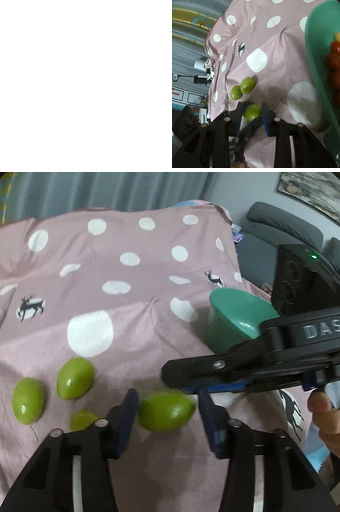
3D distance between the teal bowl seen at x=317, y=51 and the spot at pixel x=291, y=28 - 104 millimeters.
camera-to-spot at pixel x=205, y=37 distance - 731 millimeters.
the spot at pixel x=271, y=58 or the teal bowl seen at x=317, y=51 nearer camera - The teal bowl seen at x=317, y=51.
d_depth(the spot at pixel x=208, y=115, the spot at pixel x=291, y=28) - 724 millimeters.
